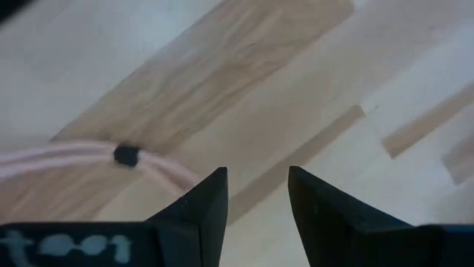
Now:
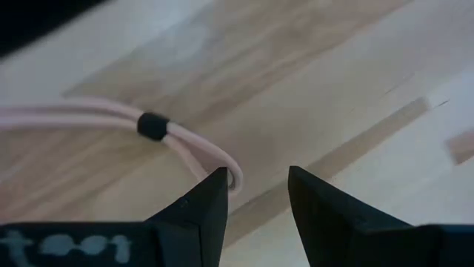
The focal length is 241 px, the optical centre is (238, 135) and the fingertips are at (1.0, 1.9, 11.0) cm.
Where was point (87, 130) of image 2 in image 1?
[72, 168]
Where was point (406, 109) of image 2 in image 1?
[343, 117]
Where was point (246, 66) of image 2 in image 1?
[199, 98]
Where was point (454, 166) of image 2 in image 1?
[390, 159]
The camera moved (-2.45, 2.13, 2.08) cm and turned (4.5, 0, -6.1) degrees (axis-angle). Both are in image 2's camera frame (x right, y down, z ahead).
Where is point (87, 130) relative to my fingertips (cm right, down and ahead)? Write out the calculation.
Same point in image 1: (72, 168)
Lens distortion: small
With the camera's turn undone = (72, 168) rotated by (-4.5, 0, 6.1) degrees = (67, 169)
Disparity in y = 169 - 130 = 39 px
Pixels from centre = 169 - 135 = 34 px
Depth = (focal length · move down - pixels from centre · move ahead) / disparity = (241 · 2.13 - 34 · 2.08) / 39 = (513.33 - 70.72) / 39 = 442.61 / 39 = 11.3 cm
Right of the camera = (x - centre x) · depth / focal length = (87 - 238) · 11.3 / 241 = -7.1 cm
Down from the camera = (y - centre y) · depth / focal length = (130 - 135) · 11.3 / 241 = -0.2 cm
Offset = (right, down, depth) - fingertips = (-7.1, -0.2, 11.3) - (1.0, 1.9, 11.0) = (-8.1, -2.1, 0.3) cm
Between the fingers? no
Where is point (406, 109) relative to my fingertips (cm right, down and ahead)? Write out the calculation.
Same point in image 1: (343, 117)
Lens distortion: small
With the camera's turn undone = (343, 117) rotated by (-4.5, 0, 6.1) degrees = (343, 147)
Disparity in x = 343 - 406 = -63 px
Pixels from centre = 343 - 238 = 105 px
Depth = (focal length · move right - pixels from centre · move ahead) / disparity = (241 · (-2.45) - 105 · 2.08) / (-63) = (-590.45 - 218.4) / (-63) = -808.85 / (-63) = 12.8 cm
Right of the camera = (x - centre x) · depth / focal length = (406 - 238) · 12.8 / 241 = 8.9 cm
Down from the camera = (y - centre y) · depth / focal length = (109 - 135) · 12.8 / 241 = -1.4 cm
Offset = (right, down, depth) - fingertips = (8.9, -1.4, 12.8) - (1.0, 1.9, 11.0) = (7.9, -3.3, 1.8) cm
Between the fingers? no
